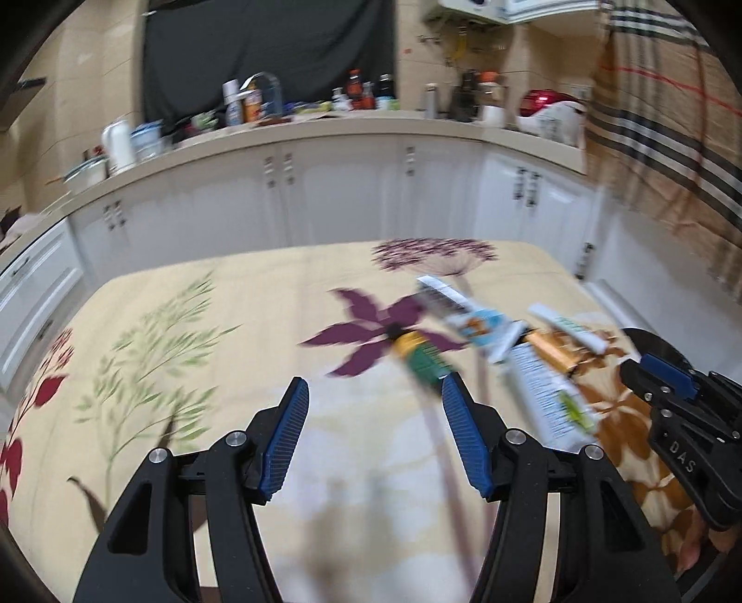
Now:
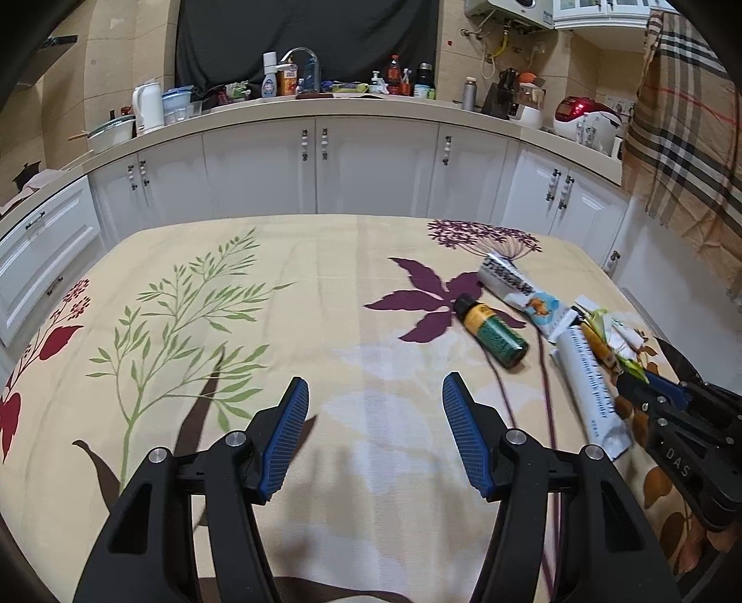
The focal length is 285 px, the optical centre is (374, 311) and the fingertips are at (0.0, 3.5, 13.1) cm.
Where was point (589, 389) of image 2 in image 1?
[540, 410]
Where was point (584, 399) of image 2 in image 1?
[538, 420]
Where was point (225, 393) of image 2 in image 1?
[182, 432]
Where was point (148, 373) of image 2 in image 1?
[122, 417]
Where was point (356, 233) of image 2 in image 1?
[300, 267]
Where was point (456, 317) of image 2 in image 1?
[389, 346]
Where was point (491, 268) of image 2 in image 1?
[426, 292]
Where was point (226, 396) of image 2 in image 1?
[182, 435]
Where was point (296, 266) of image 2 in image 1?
[244, 307]
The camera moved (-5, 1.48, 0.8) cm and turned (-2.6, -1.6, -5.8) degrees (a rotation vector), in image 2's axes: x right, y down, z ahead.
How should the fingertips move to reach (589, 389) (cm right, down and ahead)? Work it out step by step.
Same point in image 1: (540, 410)
Lens distortion: too large to triangulate
Depth by eye: about 15.0 cm
Right of the camera: about 14.8 cm
Down from the camera: about 5.4 cm
From the fingertips = (right, down, depth) - fingertips = (14.8, 5.4, 15.0) - (0.0, 3.5, 13.1) = (14.8, 1.9, 1.9) cm
Between the fingers? no
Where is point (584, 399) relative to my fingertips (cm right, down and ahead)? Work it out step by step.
Same point in image 1: (538, 420)
Lens distortion: too large to triangulate
Depth by eye: about 15.1 cm
Right of the camera: about 14.6 cm
Down from the camera: about 6.1 cm
From the fingertips = (right, down, depth) - fingertips = (14.6, 6.1, 15.1) - (0.0, 3.5, 13.1) = (14.6, 2.6, 2.0) cm
Between the fingers? no
